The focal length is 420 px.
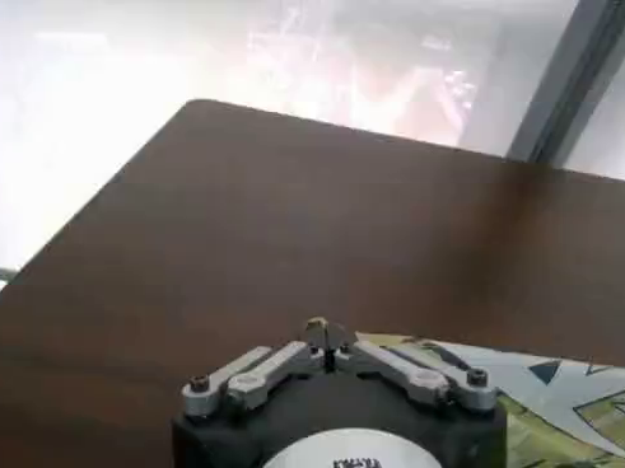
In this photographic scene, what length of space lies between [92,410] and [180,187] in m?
0.215

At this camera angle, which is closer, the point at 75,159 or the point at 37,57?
the point at 37,57

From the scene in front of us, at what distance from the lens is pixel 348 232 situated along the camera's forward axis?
0.360 metres

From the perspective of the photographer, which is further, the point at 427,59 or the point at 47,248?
the point at 427,59

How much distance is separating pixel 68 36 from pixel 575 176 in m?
0.787

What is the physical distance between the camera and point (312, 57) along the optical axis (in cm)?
66.4

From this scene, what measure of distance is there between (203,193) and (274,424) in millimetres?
283

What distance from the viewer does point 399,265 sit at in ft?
1.098

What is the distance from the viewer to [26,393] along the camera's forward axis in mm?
202

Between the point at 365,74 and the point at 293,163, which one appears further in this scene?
the point at 365,74

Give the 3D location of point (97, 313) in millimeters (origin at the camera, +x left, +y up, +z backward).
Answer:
(129, -48, -249)

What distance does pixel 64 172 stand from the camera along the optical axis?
0.827 meters

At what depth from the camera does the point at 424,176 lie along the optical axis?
474 millimetres

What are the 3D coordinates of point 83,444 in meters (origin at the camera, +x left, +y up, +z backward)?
(0.104, -0.096, -0.188)

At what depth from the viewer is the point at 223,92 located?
705 mm

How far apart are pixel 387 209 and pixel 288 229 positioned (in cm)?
10.8

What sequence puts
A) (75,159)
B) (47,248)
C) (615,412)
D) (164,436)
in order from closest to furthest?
(164,436), (615,412), (47,248), (75,159)

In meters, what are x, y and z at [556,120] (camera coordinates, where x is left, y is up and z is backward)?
(-0.399, 0.186, -0.688)

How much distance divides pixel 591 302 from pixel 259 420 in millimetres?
320

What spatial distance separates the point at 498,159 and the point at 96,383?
0.516 metres

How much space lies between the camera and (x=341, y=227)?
1.199 ft

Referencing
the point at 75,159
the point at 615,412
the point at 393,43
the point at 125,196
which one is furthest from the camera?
the point at 75,159

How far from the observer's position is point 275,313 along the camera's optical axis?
272 mm
